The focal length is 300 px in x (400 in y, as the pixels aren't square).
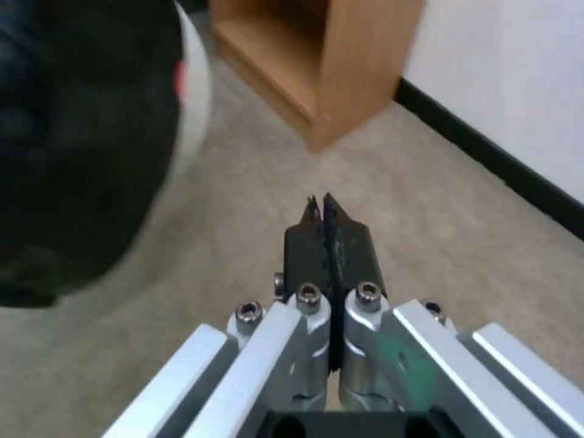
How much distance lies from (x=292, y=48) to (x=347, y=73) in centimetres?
21.5

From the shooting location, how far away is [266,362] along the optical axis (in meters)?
0.068

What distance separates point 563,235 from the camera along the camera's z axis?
60.1 centimetres

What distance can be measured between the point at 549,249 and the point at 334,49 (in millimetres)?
510

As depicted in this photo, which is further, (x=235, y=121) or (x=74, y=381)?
(x=235, y=121)

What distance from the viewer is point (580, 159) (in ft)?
1.842

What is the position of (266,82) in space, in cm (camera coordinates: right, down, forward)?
(-6.2, -24.3, 69.7)

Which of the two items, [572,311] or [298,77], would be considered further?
[298,77]

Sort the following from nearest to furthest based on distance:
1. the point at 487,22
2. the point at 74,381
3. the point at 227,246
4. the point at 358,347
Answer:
the point at 358,347, the point at 74,381, the point at 227,246, the point at 487,22

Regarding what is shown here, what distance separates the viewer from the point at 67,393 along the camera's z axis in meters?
0.350

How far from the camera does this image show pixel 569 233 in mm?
607

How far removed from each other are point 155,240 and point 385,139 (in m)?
0.528

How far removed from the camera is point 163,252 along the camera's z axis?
469mm

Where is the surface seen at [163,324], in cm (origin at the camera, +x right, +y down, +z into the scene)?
(-17.9, 10.9, 40.8)

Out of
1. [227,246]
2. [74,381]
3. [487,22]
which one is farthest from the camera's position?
[487,22]

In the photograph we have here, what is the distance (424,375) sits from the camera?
70 millimetres

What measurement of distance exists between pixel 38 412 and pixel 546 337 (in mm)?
714

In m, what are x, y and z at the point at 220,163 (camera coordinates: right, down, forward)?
(-0.144, -0.084, 0.592)

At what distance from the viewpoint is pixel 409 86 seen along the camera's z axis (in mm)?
761

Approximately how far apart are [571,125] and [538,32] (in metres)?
0.146

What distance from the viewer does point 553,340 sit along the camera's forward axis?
0.471 meters

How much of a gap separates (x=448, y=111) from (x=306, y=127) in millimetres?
359
